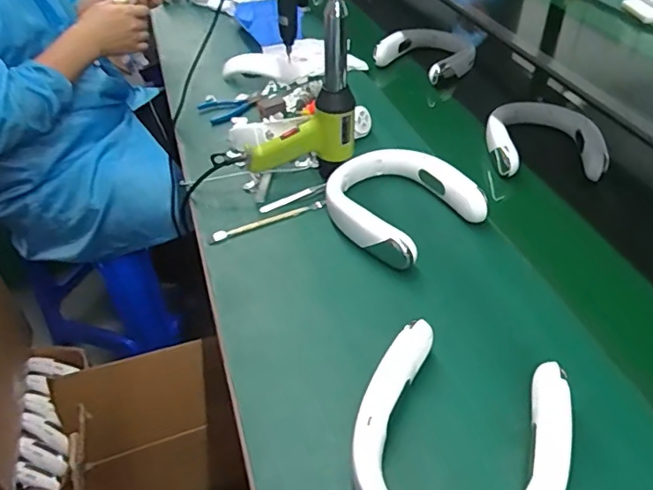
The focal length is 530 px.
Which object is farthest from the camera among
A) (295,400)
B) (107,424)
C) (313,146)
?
(107,424)

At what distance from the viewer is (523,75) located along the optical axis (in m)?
1.987

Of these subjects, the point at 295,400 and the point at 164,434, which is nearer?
the point at 295,400

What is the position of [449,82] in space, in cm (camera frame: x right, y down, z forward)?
(26.9, -35.6, 109.7)

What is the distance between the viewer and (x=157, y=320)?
56.47 inches

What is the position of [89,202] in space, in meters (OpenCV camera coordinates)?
(-0.447, -0.087, 1.076)

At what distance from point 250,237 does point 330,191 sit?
0.127m

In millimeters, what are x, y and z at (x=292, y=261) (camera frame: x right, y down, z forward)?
(-42, 20, 716)

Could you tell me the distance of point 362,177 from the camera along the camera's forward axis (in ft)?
2.649

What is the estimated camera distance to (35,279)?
1.524 meters

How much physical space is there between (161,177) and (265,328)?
584 millimetres

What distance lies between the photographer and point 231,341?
632mm

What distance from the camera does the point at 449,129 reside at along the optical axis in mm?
1069

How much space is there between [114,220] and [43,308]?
1.858 feet

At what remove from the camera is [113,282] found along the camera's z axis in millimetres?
1434

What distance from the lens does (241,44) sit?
1.268 m

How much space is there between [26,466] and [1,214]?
0.453m

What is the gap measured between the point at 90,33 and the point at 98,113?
0.548ft

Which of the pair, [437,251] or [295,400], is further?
[437,251]

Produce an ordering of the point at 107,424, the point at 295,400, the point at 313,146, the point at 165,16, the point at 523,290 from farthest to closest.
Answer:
the point at 165,16
the point at 107,424
the point at 313,146
the point at 523,290
the point at 295,400

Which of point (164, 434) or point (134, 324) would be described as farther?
point (134, 324)

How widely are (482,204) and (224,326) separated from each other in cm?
37.3

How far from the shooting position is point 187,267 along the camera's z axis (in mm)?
1385
